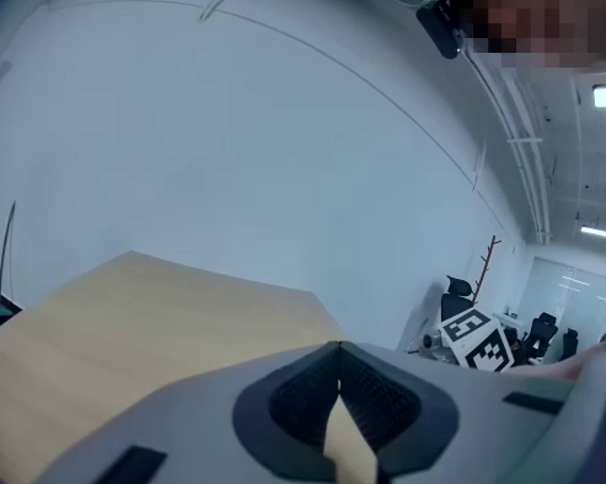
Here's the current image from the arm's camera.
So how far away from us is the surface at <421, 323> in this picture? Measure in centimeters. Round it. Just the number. 148
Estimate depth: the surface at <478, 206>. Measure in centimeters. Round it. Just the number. 149
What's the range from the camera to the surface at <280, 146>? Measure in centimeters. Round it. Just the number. 88
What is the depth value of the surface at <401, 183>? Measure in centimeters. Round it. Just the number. 112
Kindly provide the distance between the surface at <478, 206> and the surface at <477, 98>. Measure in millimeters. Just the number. 1318
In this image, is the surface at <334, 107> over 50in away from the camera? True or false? False.
